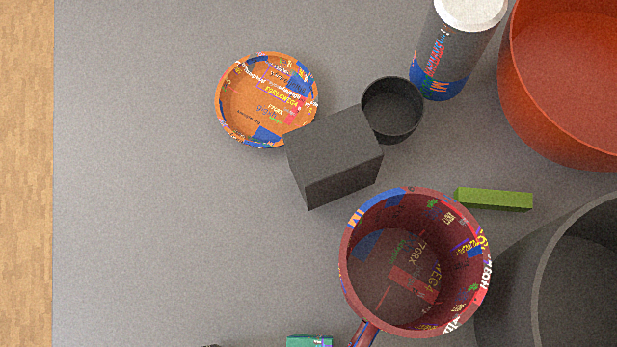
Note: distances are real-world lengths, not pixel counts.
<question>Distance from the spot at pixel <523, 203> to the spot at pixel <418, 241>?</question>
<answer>9 cm</answer>
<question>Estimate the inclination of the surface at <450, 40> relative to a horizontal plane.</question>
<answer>90 degrees</answer>
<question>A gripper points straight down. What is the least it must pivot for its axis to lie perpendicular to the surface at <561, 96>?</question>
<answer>0 degrees</answer>
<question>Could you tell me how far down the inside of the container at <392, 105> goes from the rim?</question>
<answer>3 cm</answer>
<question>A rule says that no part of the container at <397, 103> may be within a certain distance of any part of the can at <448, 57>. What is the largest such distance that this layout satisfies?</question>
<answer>1 cm</answer>
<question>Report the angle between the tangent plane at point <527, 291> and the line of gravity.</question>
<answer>1 degree</answer>
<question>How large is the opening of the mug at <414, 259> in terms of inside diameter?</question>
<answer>9 cm</answer>
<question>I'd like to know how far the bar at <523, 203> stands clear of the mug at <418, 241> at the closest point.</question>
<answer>4 cm</answer>
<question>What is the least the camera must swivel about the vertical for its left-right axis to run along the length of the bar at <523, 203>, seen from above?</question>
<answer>6 degrees</answer>
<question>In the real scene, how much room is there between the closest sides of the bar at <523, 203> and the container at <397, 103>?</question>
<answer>6 cm</answer>
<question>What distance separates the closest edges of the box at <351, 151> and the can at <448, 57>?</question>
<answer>7 cm</answer>
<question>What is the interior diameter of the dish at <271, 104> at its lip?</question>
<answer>9 cm</answer>
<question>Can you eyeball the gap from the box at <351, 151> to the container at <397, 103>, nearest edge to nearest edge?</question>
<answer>1 cm</answer>
